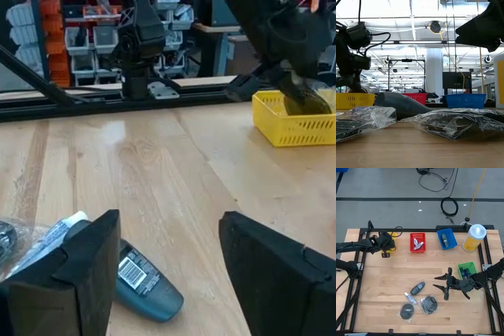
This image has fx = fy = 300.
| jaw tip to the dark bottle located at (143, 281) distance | 14.6 cm |
